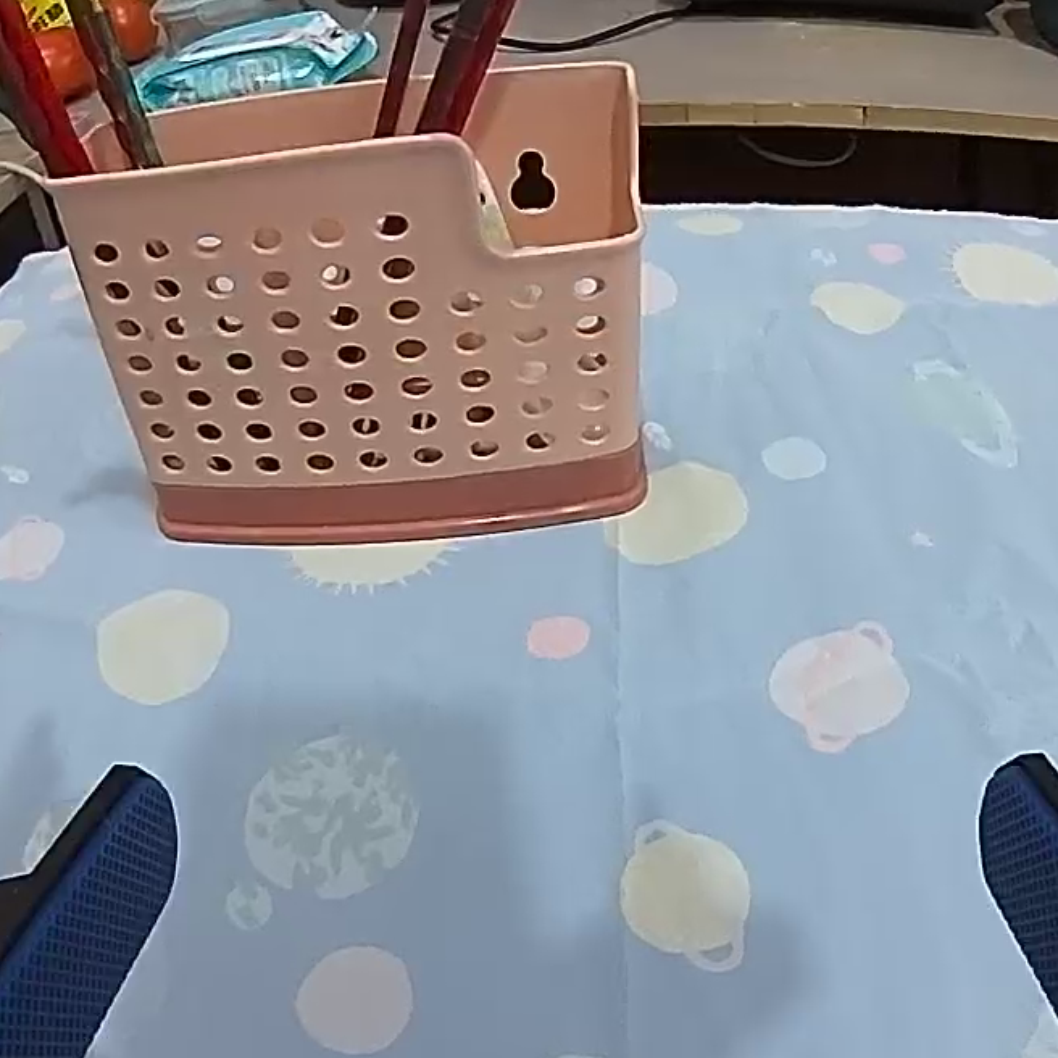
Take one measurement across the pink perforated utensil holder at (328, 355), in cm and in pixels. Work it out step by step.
Actual span ≈ 15.8 cm
Edges: (337, 87), (382, 540)
Span in pixels = √((382 − 337)² + (540 − 87)²) = 455 px
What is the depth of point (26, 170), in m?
0.57
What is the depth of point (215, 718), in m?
0.29
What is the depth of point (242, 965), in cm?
23.0
